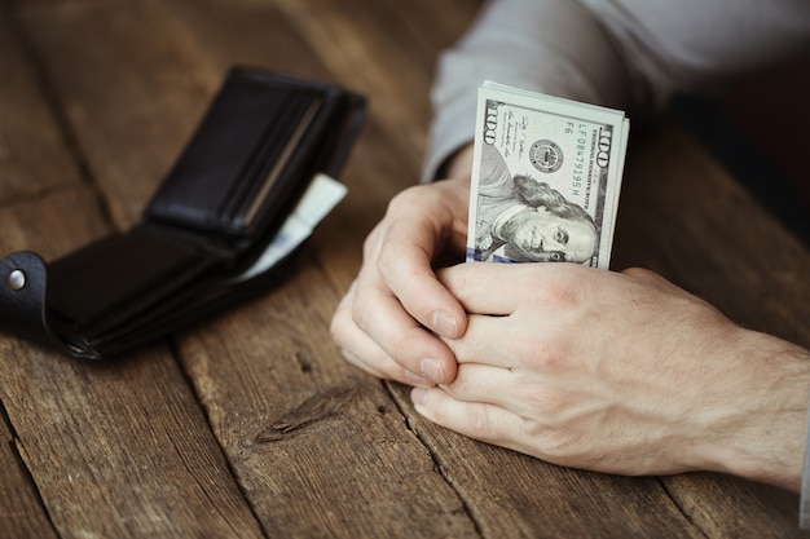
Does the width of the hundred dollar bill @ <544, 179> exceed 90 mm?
No.

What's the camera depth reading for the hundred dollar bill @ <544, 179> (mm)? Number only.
647

